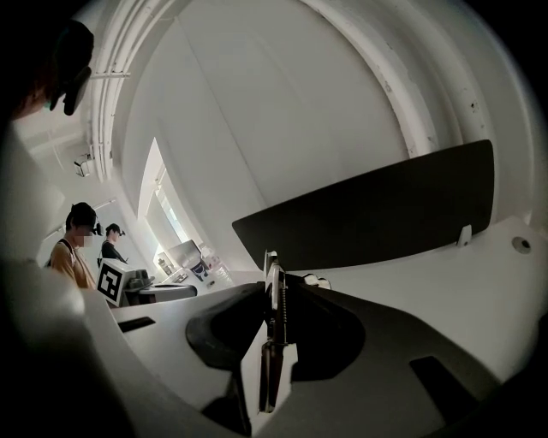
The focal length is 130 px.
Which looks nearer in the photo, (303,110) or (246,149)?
(303,110)

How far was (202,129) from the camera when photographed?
48.0 cm

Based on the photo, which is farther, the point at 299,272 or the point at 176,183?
the point at 176,183

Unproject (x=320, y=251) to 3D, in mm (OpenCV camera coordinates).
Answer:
(134, 92, 367)

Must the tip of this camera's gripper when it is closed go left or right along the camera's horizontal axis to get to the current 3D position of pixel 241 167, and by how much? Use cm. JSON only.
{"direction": "left", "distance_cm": 13.2}

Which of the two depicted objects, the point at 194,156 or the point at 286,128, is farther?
the point at 194,156

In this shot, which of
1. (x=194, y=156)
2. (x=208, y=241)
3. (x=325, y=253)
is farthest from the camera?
(x=208, y=241)

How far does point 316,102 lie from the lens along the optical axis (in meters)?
0.315

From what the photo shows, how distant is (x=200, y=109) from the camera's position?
0.438 m

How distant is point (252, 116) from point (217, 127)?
0.565ft

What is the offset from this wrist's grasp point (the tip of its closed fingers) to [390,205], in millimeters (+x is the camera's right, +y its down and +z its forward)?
(268, -86, 132)

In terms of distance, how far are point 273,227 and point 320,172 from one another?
0.785 ft

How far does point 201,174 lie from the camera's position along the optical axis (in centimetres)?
58.3

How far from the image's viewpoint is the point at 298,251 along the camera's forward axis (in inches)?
15.71

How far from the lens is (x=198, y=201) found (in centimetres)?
66.8

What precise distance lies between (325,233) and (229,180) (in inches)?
17.57

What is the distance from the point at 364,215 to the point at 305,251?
20.0cm

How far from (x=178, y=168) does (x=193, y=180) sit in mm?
169

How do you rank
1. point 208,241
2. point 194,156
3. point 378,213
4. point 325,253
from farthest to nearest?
point 208,241 > point 194,156 > point 325,253 > point 378,213

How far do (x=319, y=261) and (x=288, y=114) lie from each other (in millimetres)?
493

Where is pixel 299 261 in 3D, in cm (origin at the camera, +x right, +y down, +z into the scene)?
(7.9, 13.8, 41.7)

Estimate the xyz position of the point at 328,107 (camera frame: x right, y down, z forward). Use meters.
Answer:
(0.164, -0.350, 0.310)

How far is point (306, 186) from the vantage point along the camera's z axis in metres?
0.437

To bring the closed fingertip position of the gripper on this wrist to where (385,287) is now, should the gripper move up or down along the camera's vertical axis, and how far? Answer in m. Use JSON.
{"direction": "down", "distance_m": 0.115}

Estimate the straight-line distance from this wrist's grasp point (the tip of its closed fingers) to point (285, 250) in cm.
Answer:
31.5

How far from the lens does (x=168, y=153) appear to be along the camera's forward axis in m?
0.624

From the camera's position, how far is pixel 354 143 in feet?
1.077
